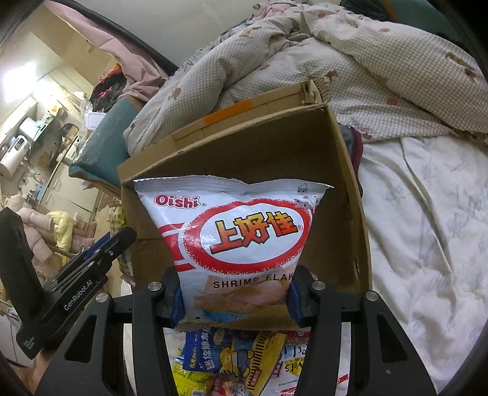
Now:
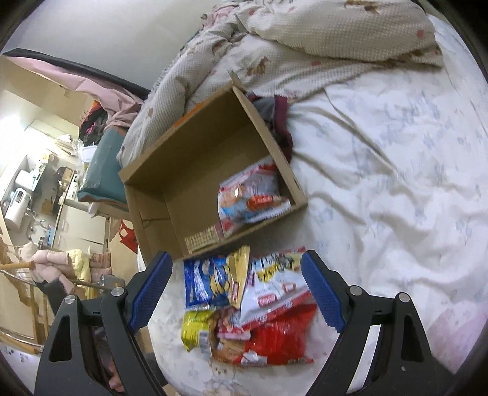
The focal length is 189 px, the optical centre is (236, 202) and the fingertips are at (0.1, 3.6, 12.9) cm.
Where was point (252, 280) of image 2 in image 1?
[279, 370]
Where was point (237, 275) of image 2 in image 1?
[262, 362]
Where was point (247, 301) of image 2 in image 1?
[268, 391]
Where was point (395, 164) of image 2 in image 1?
[452, 264]
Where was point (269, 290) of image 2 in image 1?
[294, 383]
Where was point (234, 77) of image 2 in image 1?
[321, 86]
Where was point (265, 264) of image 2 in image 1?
[297, 354]
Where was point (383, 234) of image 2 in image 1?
[416, 333]
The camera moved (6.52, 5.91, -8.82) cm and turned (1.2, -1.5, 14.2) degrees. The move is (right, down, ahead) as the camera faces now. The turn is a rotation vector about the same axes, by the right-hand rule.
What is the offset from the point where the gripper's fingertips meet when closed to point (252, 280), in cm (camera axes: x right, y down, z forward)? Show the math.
In image 1: (279, 370)
Lens distortion: too large to triangulate
Depth by eye ≈ 20.8 cm
Right of the camera ≈ 1.9 cm
Down from the camera ≈ 9.2 cm
From the fingertips = (right, down, depth) - fingertips = (1.9, 9.2, 20.8) - (0.1, 3.6, 12.9) = (1.8, 5.6, 7.9) cm
Would the fingertips close on that exact spot? no
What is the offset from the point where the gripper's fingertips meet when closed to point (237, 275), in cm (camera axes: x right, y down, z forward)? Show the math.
In image 1: (262, 362)
Lens distortion: too large to triangulate
Depth by eye ≈ 21.6 cm
Right of the camera ≈ 0.1 cm
Down from the camera ≈ 8.8 cm
From the fingertips = (right, down, depth) - fingertips = (0.1, 8.8, 21.6) - (0.1, 3.6, 12.9) = (0.0, 5.2, 8.7) cm
Would the fingertips close on that exact spot? no
